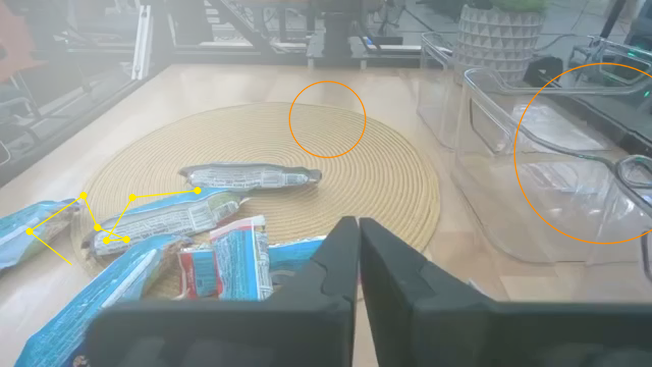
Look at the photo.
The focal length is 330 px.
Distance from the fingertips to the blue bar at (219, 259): 140 millimetres.
